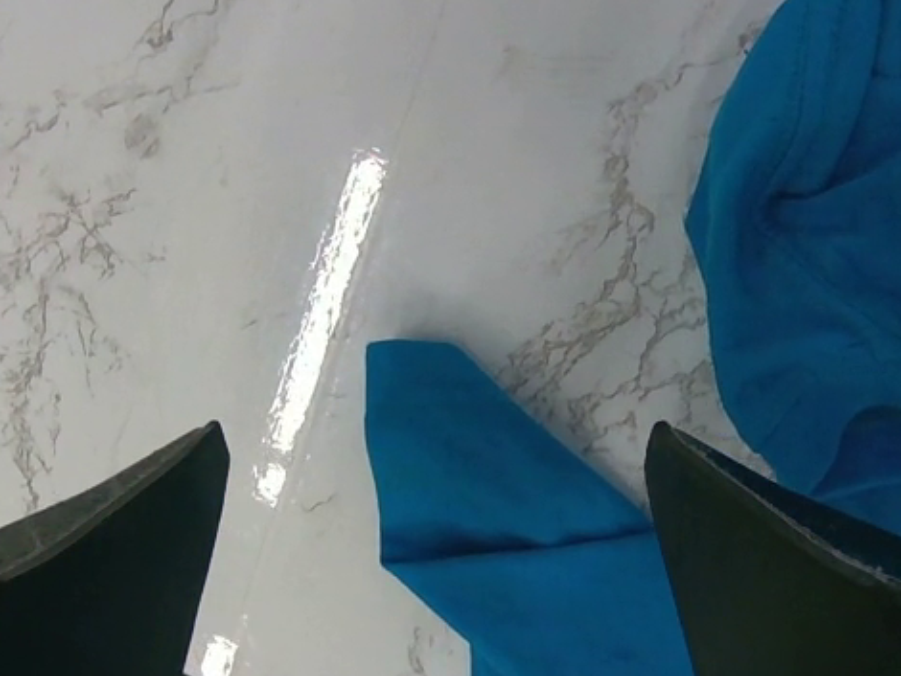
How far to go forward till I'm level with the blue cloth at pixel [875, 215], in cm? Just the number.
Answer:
4.9
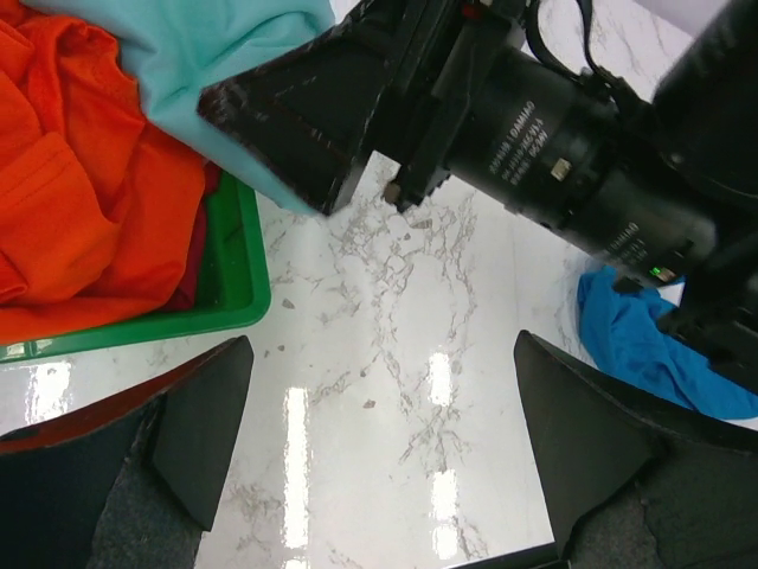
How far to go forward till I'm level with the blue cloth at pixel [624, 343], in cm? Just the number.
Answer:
19.1
